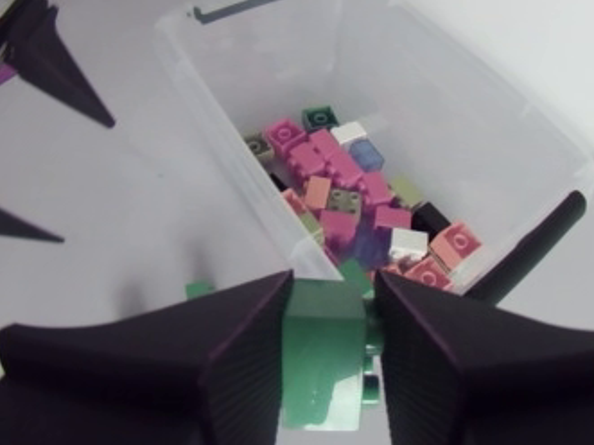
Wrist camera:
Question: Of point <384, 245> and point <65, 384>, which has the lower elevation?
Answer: It's point <384, 245>.

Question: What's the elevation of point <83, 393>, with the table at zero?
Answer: Its height is 294 mm.

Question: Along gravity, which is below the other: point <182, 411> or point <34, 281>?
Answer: It's point <34, 281>.

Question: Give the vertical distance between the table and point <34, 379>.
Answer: It's 294 mm up.

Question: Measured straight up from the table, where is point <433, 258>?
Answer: It's 30 mm up.

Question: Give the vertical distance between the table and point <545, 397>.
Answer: Its height is 298 mm.

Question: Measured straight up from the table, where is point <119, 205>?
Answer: Its height is 0 mm.

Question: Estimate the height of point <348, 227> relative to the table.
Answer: Its height is 36 mm.

